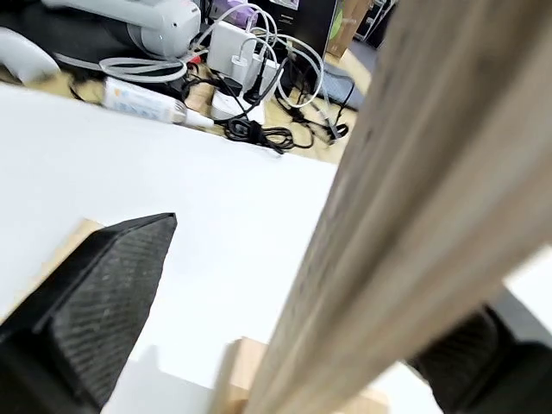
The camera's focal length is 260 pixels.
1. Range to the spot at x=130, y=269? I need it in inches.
2.7 in.
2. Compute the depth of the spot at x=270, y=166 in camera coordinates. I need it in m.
0.382 m.
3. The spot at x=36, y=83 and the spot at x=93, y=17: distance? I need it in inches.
5.9 in.
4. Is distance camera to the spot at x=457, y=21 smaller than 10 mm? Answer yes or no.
No.
